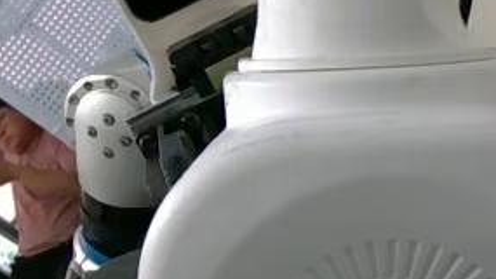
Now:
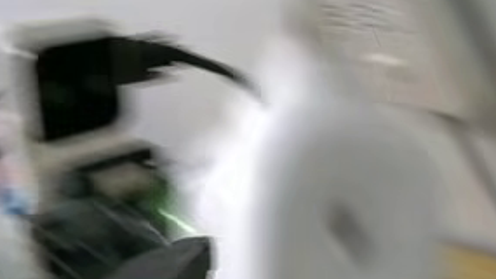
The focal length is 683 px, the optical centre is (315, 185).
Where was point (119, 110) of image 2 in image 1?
moved
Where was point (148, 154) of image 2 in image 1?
moved
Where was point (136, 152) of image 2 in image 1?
moved
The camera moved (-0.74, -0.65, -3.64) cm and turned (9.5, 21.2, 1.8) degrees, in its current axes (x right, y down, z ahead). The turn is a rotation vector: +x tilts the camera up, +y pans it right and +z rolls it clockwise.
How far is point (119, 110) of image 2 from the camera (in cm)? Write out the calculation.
In image 1: it moved, so can't triangulate
Estimated depth ≈ 26.5 cm
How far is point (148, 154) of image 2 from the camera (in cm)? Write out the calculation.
In image 1: it moved, so can't triangulate
Estimated depth ≈ 25.9 cm
